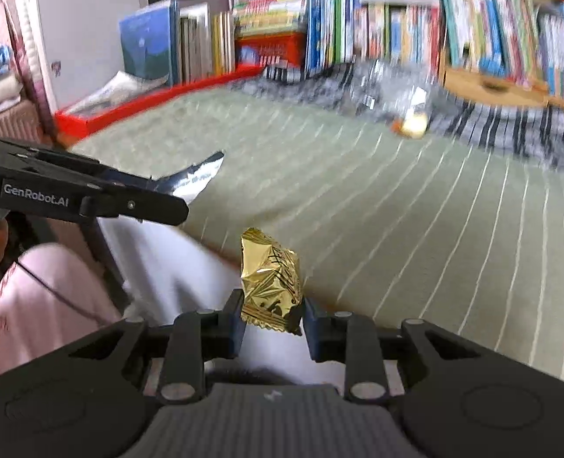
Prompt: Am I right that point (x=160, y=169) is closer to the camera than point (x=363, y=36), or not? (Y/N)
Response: Y

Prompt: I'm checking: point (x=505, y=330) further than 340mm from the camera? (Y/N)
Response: N

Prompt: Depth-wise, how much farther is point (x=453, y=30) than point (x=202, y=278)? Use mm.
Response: About 76mm

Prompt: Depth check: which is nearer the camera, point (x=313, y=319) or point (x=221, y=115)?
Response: Point (x=313, y=319)

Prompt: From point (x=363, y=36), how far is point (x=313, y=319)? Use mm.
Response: About 784mm

